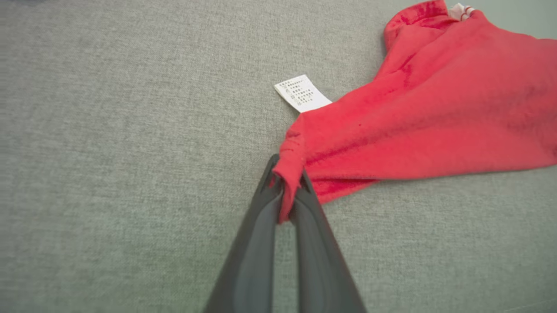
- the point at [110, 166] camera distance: 0.10 m
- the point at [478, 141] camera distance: 0.15 m
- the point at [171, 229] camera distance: 0.09 m
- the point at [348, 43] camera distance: 0.18 m
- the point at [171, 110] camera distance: 0.11 m
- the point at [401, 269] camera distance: 0.11 m
